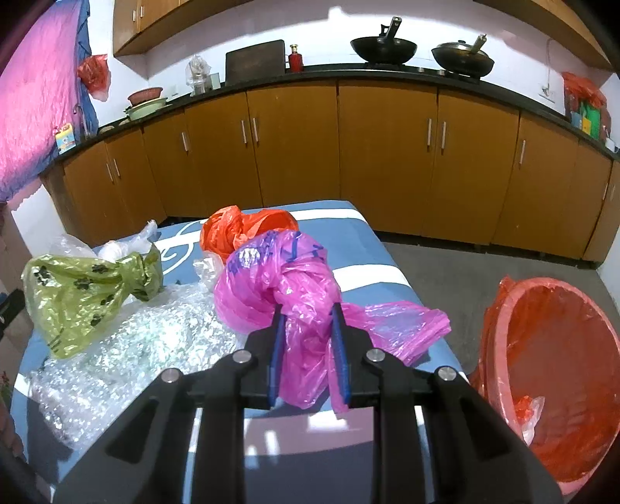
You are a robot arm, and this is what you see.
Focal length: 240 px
1. Looking at this photo, what's the depth of the surface at <323, 137> in centimetres? Format: JSON
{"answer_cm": 86.2}
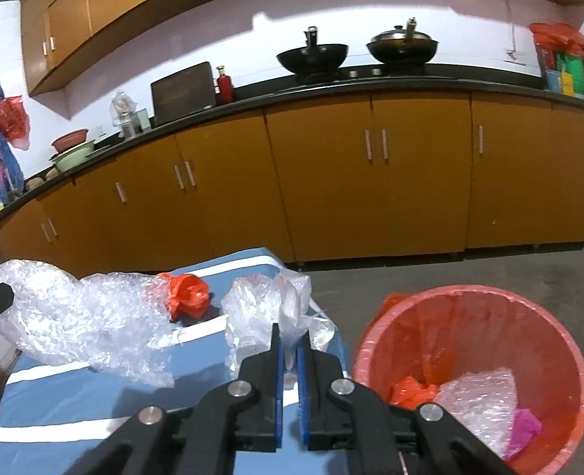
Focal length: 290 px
2. Looking at this photo, what's the depth of the surface at <360, 248> in centimetres? Format: JSON
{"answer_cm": 117.1}
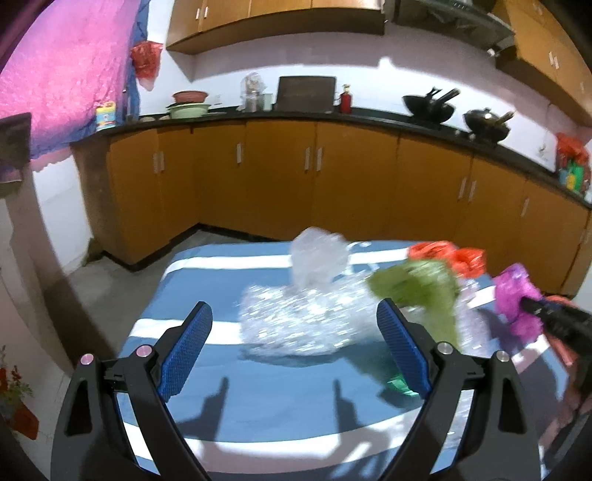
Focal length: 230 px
3. Looking at this photo, what's the depth of the surface at <376, 234> in centimetres? Format: JSON
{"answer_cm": 109.9}
